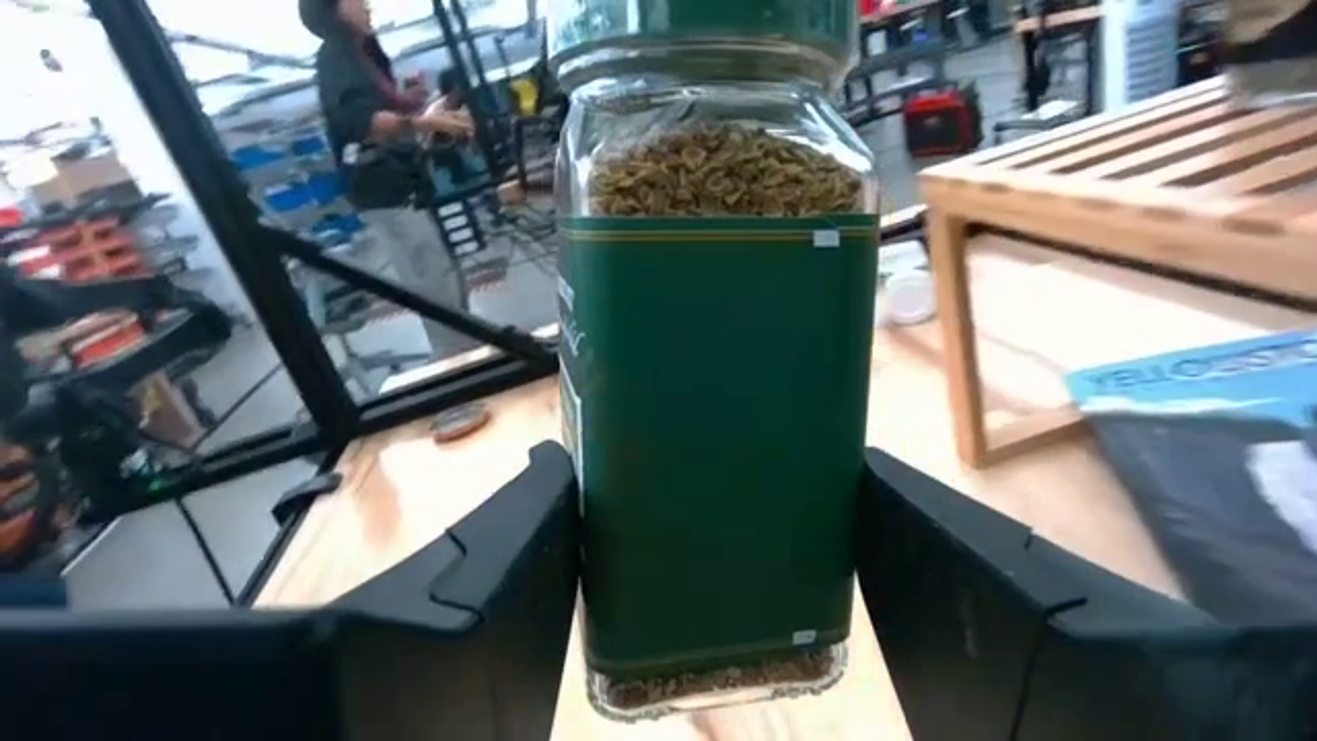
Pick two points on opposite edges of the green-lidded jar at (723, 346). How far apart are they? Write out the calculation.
Physical size ~ 4.2 cm
Edges: (562, 350), (871, 343)
Size in pixels = sqrt((871 - 562)**2 + (350 - 343)**2) = 309 px
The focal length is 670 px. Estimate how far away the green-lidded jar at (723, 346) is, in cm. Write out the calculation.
Distance from the camera = focal length * physical size / size in pixels = 670 * 4.2 / 309 = 9.1 cm
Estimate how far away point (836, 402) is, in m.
0.091
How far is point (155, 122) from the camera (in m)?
0.574
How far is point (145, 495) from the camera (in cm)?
68.9
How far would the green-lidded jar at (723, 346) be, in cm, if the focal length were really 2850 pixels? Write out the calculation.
Distance from the camera = focal length * physical size / size in pixels = 2850 * 4.2 / 309 = 38.7 cm
